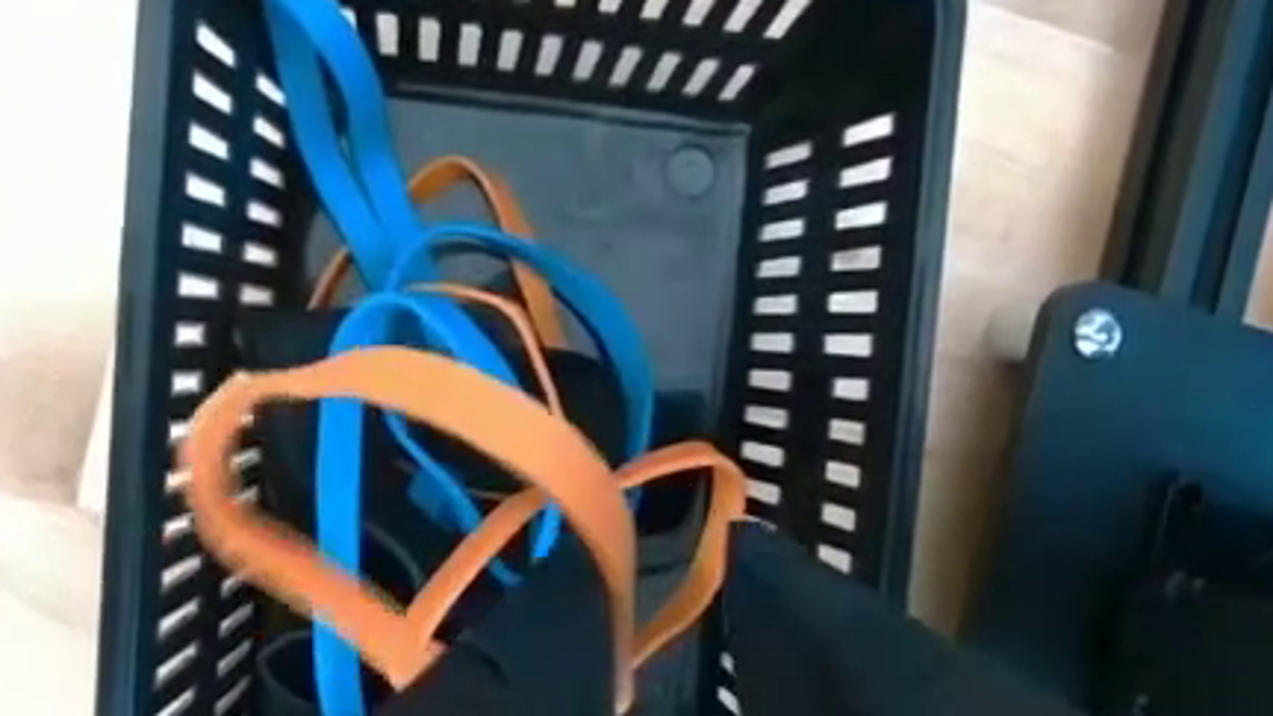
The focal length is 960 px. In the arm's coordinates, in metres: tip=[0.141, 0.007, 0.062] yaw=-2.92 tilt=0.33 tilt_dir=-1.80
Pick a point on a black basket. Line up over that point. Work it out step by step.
Black basket: pixel (691, 66)
Spot straight below the gripper: (586, 467)
Error right in the image ~ 0.016 m
Error up in the image ~ 0.073 m
Image right, in the arm's axes = (cos(yaw), sin(yaw)) = (cos(-2.92), sin(-2.92)) = (-0.976, -0.220)
Image up, in the arm's axes = (-sin(yaw), cos(yaw)) = (0.220, -0.976)
Move = error right * image right + error up * image up = 0.016 * (-0.976, -0.220) + 0.073 * (0.220, -0.976) = (0.000, -0.075) m
Target = tip + move = (0.141, 0.007) + (0.000, -0.075) = (0.141, -0.068) m
Length of the move = sqrt(0.000**2 + (-0.075)**2) = 0.075 m
Lined up before the move (within 0.02 m)? 0.075 >= 0.02, so no
